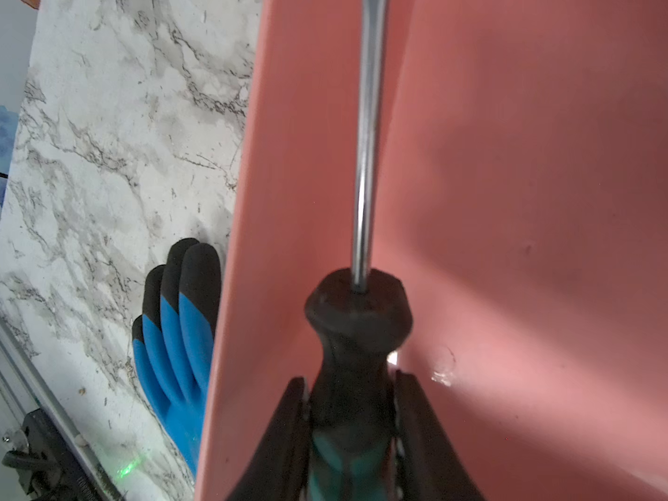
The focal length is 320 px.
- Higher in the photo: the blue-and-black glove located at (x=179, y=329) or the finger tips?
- the blue-and-black glove located at (x=179, y=329)
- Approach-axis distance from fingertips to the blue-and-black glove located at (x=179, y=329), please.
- 6.1 centimeters
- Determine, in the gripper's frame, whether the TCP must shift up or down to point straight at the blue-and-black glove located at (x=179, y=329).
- down
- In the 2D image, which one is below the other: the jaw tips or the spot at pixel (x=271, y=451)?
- the spot at pixel (x=271, y=451)
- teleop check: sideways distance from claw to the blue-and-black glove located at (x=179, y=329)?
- 8.7 centimeters left
